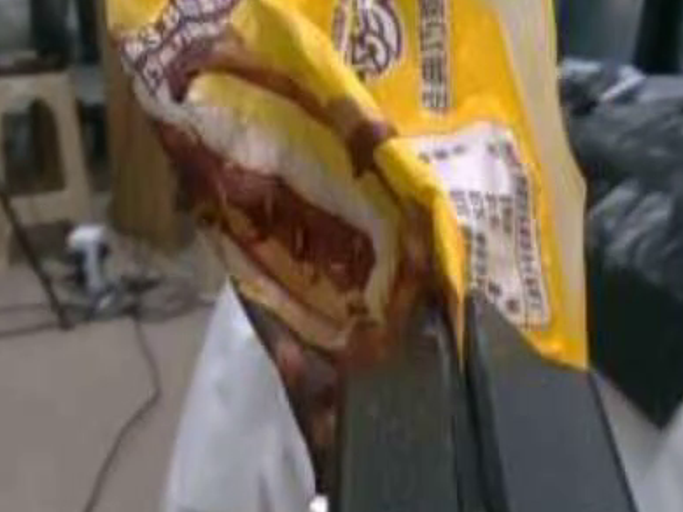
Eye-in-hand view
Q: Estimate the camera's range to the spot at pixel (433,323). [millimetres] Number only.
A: 140
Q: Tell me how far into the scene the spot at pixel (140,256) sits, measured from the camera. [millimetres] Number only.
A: 2909
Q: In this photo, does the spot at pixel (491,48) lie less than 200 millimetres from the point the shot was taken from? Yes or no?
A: yes
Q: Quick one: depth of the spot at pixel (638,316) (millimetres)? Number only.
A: 467
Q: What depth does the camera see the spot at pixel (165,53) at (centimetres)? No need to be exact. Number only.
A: 16
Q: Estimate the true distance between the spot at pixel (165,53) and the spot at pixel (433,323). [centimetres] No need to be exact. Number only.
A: 6
